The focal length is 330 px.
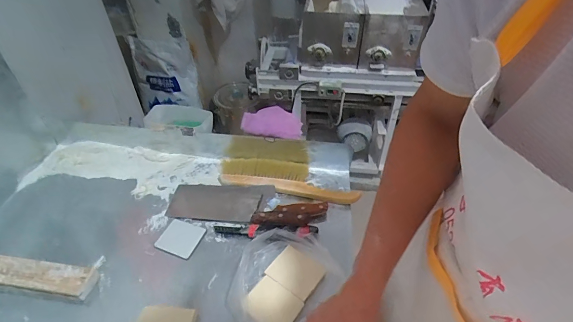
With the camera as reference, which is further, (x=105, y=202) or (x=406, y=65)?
(x=406, y=65)

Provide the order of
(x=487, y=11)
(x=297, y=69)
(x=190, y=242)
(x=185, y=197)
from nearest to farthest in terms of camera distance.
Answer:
(x=487, y=11) < (x=190, y=242) < (x=185, y=197) < (x=297, y=69)

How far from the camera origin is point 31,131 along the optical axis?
0.841 meters

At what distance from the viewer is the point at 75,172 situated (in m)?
0.848

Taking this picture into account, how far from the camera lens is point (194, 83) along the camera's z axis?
208.4cm

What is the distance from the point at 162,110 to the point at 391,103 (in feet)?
3.810

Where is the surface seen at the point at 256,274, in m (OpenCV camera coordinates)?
(-0.060, 0.226, 0.647)

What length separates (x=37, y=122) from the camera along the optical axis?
80.9cm

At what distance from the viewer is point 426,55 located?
36.5 centimetres

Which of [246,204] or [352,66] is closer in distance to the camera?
[246,204]

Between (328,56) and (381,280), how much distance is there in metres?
1.288

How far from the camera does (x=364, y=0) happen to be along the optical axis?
1.491 meters

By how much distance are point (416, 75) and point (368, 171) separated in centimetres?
68.1

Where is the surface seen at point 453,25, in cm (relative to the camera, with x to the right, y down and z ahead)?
(15.5, -12.6, 30.2)

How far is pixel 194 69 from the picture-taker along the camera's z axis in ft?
6.600

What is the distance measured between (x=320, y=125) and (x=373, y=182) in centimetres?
58.8

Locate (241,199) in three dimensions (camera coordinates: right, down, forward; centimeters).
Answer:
(-10.5, 8.9, 75.9)

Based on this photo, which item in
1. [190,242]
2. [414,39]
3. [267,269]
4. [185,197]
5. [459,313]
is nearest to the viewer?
[459,313]

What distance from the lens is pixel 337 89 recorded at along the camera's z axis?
5.168 ft

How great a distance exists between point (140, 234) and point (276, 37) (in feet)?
5.044

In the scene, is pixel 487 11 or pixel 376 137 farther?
pixel 376 137

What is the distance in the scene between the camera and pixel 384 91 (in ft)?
5.243

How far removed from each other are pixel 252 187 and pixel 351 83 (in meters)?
0.987
